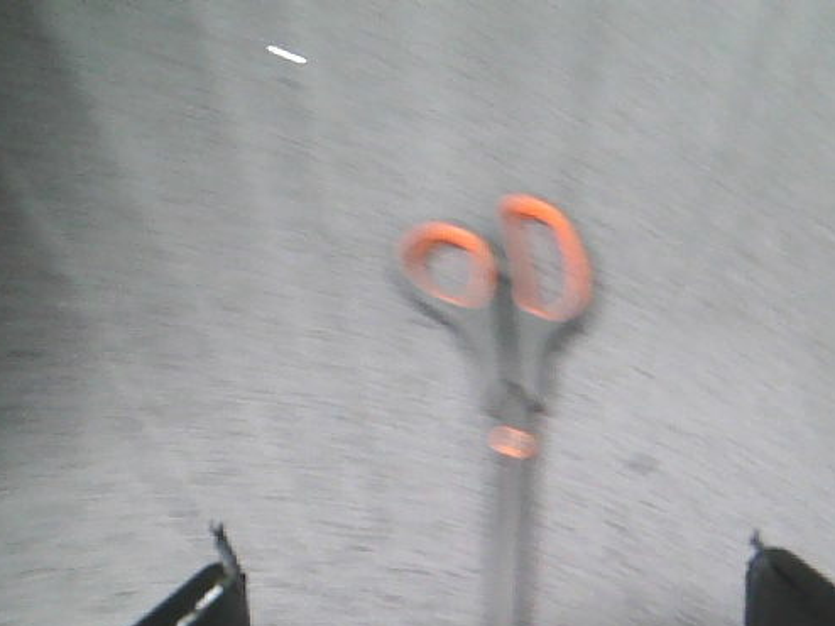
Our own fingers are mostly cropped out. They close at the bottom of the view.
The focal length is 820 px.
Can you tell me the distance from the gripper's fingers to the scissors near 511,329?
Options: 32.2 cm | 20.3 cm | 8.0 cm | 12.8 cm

20.3 cm

